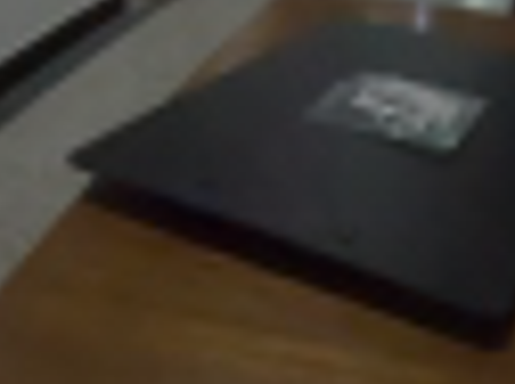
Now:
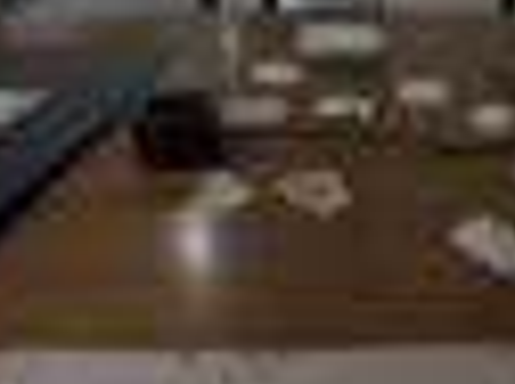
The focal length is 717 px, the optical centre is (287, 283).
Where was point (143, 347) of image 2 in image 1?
out of view
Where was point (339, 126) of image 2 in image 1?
out of view
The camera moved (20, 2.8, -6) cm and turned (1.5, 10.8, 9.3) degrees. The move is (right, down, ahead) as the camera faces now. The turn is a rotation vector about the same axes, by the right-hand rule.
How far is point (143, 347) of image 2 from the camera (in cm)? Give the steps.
In image 1: out of view, so can't triangulate
Depth by eye ≈ 29.5 cm
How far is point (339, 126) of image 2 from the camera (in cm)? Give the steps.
In image 1: out of view, so can't triangulate
Depth by eye ≈ 46.1 cm
